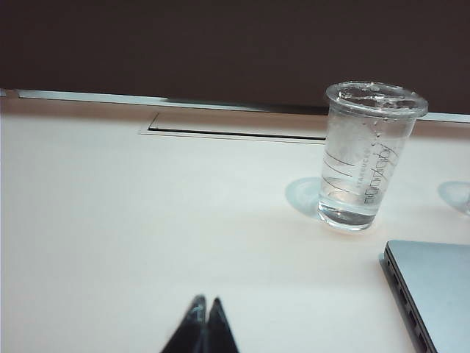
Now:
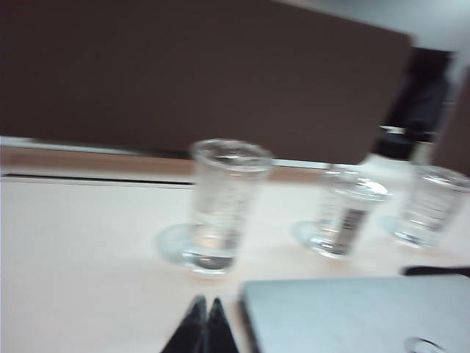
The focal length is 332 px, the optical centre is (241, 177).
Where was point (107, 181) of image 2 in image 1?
[237, 136]
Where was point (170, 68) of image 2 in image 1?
[298, 15]
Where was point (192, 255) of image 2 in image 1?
[327, 209]
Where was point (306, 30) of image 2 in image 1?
out of view
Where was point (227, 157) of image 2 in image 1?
[369, 98]
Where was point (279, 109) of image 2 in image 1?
[426, 50]
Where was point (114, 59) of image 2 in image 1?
[243, 13]
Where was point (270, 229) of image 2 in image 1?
[413, 187]
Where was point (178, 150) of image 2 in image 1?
[304, 105]
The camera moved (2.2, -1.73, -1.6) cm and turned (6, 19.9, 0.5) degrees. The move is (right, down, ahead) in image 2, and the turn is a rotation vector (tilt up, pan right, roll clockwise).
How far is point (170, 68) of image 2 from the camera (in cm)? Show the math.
Same point in image 1: (298, 15)
Lens distortion: small
Corrected for the turn = (298, 15) rotated by (-6, -19.9, -0.5) degrees = (180, 56)
Shift in y = 56 - 68 = -12 px
Pixels from centre = 56 - 177 = -121 px
Depth = (focal length * move down - pixels from centre * move ahead) / shift = (332 * (-1.73) - (-121) * (-1.6)) / (-12) = (-574.36 - 193.6) / (-12) = -767.96 / (-12) = 64.0 cm
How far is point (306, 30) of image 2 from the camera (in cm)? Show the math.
Same point in image 1: out of view, so can't triangulate
Depth ≈ 67.9 cm
